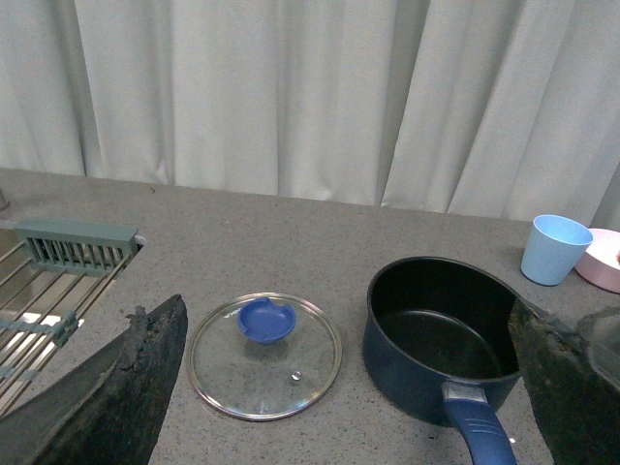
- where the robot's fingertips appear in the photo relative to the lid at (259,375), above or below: above
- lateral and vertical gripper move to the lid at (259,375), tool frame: left 6.2 centimeters, then down 25.6 centimeters
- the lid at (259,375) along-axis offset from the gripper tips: 19.8 centimeters
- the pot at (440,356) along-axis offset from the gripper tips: 23.0 centimeters
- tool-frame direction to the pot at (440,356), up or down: down
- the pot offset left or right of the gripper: right 13.7 centimeters
